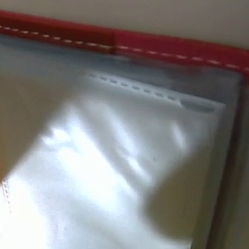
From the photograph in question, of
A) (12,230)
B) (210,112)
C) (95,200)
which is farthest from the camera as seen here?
(12,230)

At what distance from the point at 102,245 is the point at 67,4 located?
5.9 centimetres

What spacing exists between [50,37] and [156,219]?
4.5 centimetres

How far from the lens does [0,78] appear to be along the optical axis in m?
0.081

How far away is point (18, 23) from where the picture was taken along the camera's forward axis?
0.267ft

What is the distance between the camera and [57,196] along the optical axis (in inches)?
3.58

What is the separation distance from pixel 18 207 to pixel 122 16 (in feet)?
0.208

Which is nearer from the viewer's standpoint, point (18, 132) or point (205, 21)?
point (205, 21)

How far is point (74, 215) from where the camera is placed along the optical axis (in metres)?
0.092

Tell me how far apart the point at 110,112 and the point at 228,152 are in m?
0.023

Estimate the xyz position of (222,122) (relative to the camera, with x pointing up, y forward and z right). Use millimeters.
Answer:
(0, 62, 16)

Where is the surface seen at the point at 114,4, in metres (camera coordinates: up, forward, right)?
(0.022, 0.070, -0.002)

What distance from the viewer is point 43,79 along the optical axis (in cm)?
7.5

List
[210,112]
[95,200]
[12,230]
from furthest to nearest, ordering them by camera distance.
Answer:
[12,230], [95,200], [210,112]

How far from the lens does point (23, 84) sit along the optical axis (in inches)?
3.06

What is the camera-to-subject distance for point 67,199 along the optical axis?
0.090 metres

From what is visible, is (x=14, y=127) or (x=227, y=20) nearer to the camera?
(x=227, y=20)

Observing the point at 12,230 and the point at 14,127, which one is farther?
the point at 12,230

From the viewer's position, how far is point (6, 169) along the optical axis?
0.317 feet

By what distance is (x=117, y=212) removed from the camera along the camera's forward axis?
0.083 m

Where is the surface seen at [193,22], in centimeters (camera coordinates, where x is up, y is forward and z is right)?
(1.7, 6.5, 1.2)

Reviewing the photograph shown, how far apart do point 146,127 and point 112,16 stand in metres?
0.023

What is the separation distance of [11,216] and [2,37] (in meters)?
0.055
